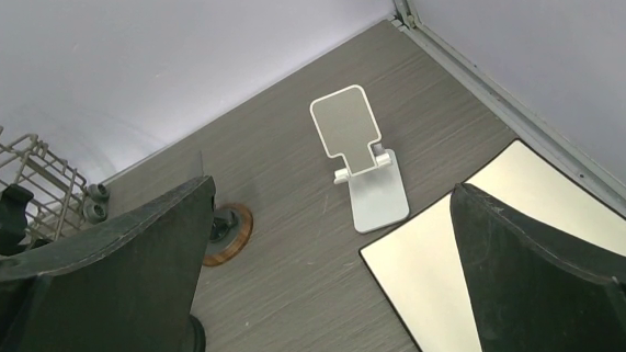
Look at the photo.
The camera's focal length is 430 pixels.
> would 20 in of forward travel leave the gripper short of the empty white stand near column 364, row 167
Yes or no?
No
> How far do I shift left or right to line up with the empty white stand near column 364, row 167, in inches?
right 1.2
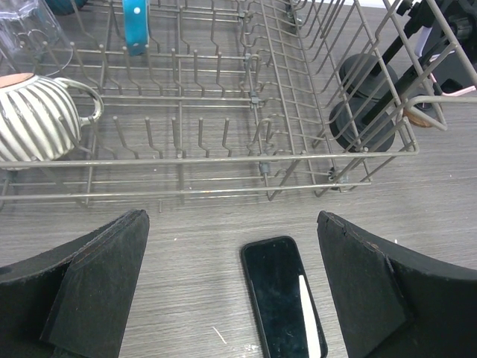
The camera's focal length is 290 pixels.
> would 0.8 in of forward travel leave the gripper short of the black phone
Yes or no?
Yes
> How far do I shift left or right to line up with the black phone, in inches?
right 2.3
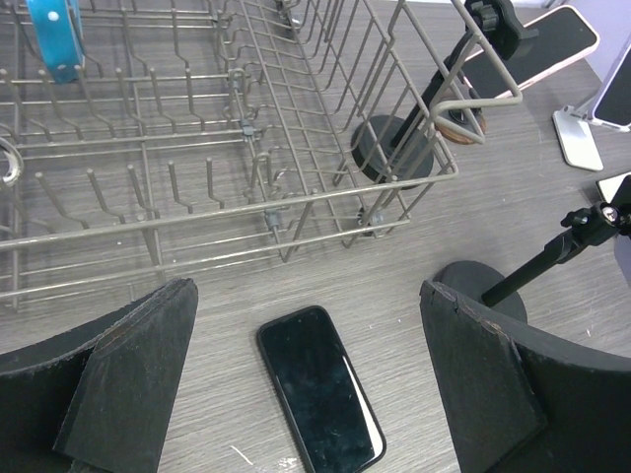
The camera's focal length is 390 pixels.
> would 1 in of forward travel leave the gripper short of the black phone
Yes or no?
Yes
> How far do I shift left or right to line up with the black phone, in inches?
right 0.3
